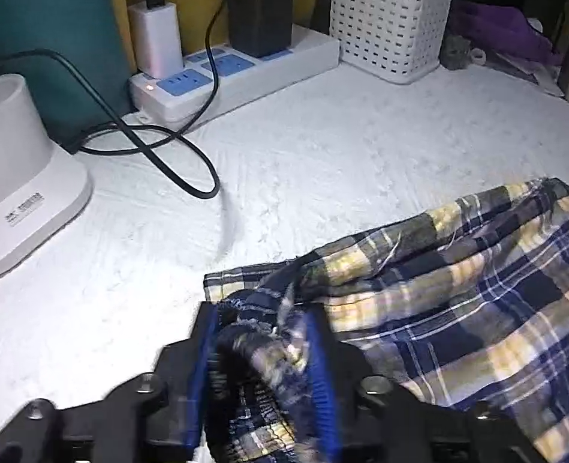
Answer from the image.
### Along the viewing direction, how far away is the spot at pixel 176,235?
19 cm

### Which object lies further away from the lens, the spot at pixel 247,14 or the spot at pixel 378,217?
the spot at pixel 247,14

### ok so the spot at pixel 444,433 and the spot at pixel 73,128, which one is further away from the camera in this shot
the spot at pixel 73,128

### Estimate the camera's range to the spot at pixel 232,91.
26 cm

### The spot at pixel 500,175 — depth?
24 cm

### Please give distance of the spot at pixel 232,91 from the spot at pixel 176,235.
13 cm

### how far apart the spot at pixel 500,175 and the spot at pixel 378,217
12 cm

